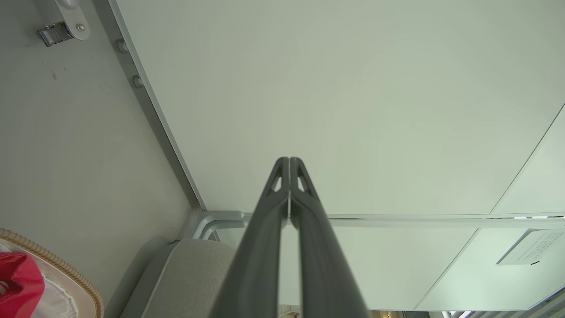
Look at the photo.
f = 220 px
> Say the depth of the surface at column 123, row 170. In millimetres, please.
Its depth is about 585 millimetres.
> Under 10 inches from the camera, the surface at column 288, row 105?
No.
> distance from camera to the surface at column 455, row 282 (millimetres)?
It's 1182 millimetres away.
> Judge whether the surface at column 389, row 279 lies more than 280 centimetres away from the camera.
No.
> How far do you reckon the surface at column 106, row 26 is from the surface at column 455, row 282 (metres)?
My estimate is 1.930 metres.
